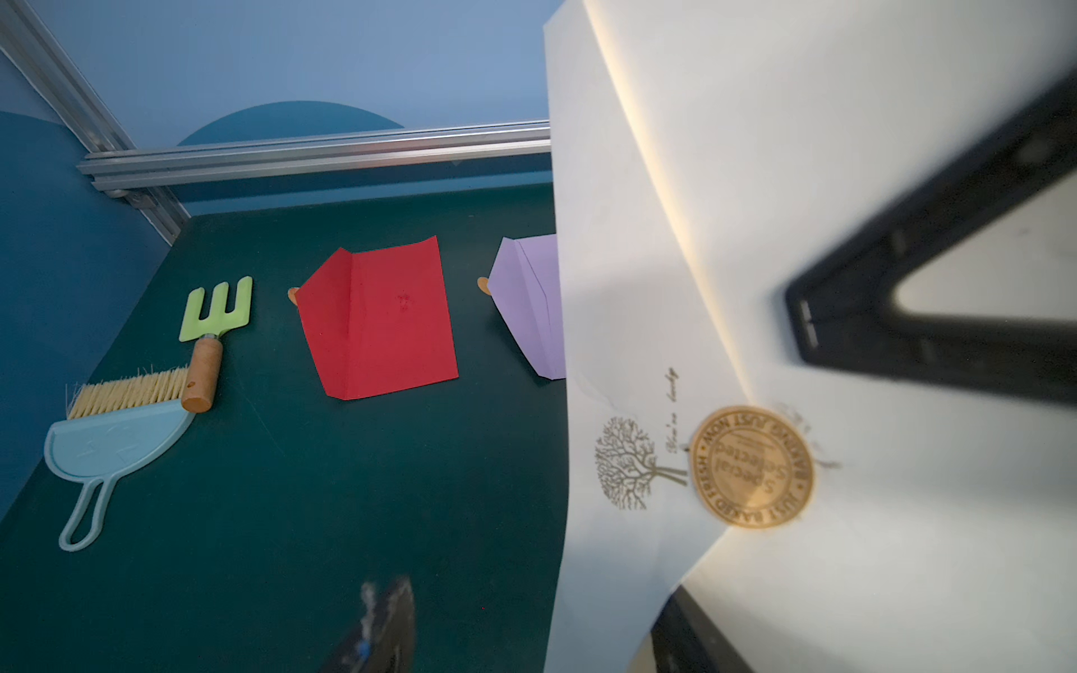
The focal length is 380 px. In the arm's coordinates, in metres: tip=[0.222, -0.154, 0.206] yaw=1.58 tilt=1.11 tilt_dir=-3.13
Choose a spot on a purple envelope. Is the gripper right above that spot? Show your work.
Purple envelope: pixel (525, 284)
Going straight down, the gripper lands at: (531, 634)
Offset right in the picture ≈ -0.007 m
Offset up in the picture ≈ 0.316 m
Picture right, in the arm's axes = (cos(yaw), sin(yaw)) = (cos(1.58), sin(1.58)) = (-0.009, 1.000)
Picture up, in the arm's axes = (-sin(yaw), cos(yaw)) = (-1.000, -0.009)
Move = offset right × picture right + offset up × picture up = -0.007 × (-0.009, 1.000) + 0.316 × (-1.000, -0.009) = (-0.316, -0.010) m
Goal = tip + move = (0.222, -0.154) + (-0.316, -0.010) = (-0.094, -0.164) m
Distance to move = √((-0.316)² + (-0.010)²) = 0.316 m
Lined up (within 0.02 m)? 0.316 ≥ 0.02, so no
